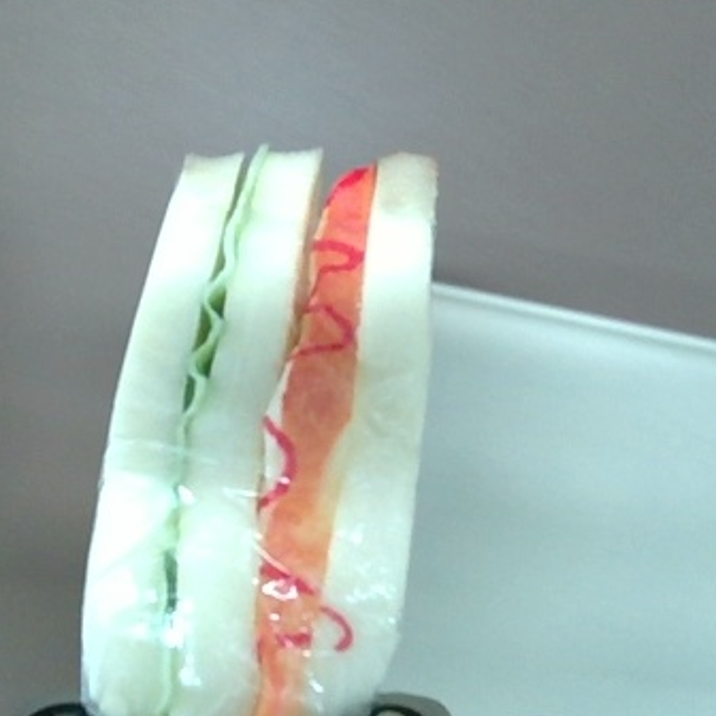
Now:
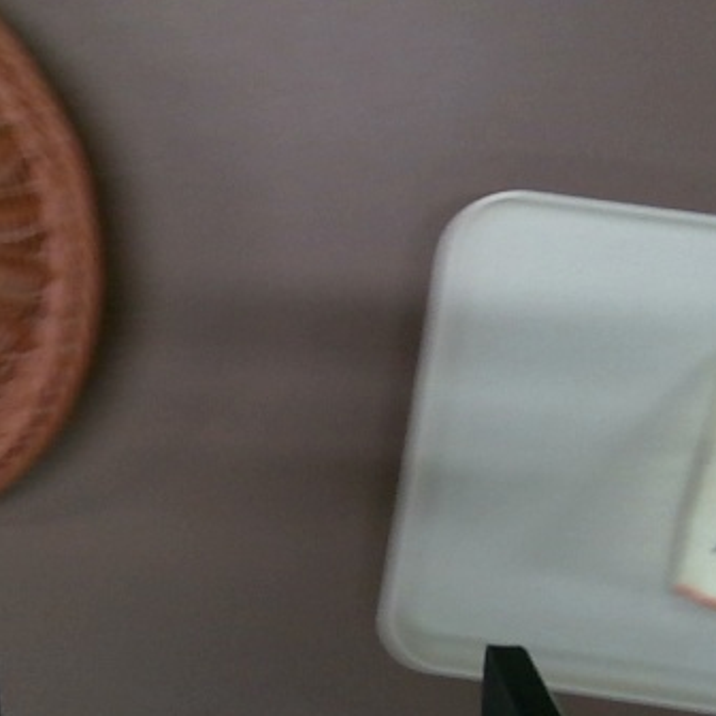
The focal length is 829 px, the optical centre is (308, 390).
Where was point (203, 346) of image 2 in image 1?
out of view
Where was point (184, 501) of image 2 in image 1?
out of view
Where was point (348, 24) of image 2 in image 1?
[138, 36]
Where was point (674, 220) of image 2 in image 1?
[550, 322]
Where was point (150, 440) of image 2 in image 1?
out of view
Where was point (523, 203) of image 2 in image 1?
hidden
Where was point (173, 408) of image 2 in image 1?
out of view
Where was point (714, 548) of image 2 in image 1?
out of view
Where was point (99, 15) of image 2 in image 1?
out of view
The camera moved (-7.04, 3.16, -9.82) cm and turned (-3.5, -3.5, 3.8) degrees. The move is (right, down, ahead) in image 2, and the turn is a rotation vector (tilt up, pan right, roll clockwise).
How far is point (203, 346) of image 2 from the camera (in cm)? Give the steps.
Match in image 1: out of view, so can't triangulate
Estimated depth ≈ 43.4 cm
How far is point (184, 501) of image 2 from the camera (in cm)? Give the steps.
Match in image 1: out of view, so can't triangulate
Estimated depth ≈ 45.9 cm
